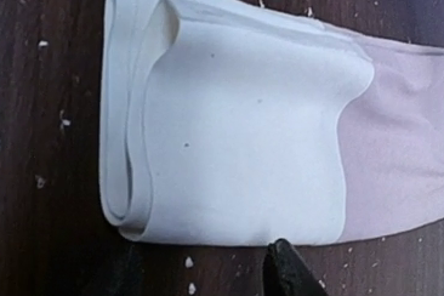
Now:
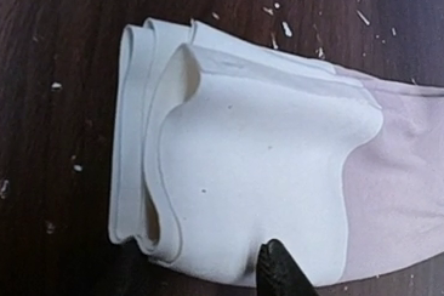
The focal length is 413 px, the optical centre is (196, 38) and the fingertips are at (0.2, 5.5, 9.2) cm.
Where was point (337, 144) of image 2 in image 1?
[330, 98]
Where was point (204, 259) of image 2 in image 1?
[188, 217]
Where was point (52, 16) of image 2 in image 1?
out of view
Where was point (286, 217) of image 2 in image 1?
[279, 172]
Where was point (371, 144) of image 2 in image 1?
[365, 99]
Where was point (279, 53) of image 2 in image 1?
[265, 10]
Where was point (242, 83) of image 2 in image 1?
[223, 30]
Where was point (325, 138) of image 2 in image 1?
[317, 91]
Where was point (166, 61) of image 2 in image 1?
[149, 16]
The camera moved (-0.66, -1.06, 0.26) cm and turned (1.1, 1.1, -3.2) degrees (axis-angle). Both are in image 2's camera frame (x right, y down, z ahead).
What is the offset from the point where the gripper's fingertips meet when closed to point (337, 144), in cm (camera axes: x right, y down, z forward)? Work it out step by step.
Match in image 1: (330, 98)
Lens distortion: too large to triangulate
Estimated depth ≈ 12.8 cm
Right of the camera ≈ 4.7 cm
Down from the camera ≈ 3.5 cm
From the fingertips = (right, down, depth) - fingertips = (4.7, 3.5, 12.8) - (0.2, 5.5, 9.2) = (4.5, -2.0, 3.6) cm
Would the fingertips close on that exact spot? no
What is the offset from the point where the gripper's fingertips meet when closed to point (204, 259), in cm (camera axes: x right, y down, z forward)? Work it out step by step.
Match in image 1: (188, 217)
Lens distortion: too large to triangulate
Estimated depth ≈ 9.5 cm
Right of the camera ≈ 0.2 cm
Down from the camera ≈ 5.6 cm
From the fingertips = (right, down, depth) - fingertips = (0.2, 5.6, 9.5) - (0.2, 5.5, 9.2) = (0.0, 0.1, 0.3) cm
Would the fingertips close on that exact spot? yes
